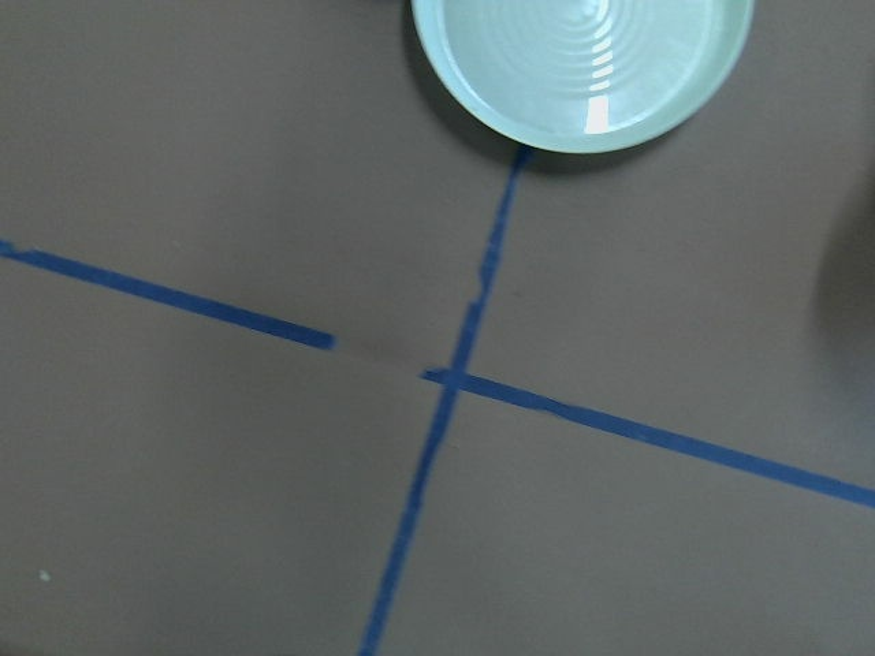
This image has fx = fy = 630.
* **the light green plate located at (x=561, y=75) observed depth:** 36.0 centimetres
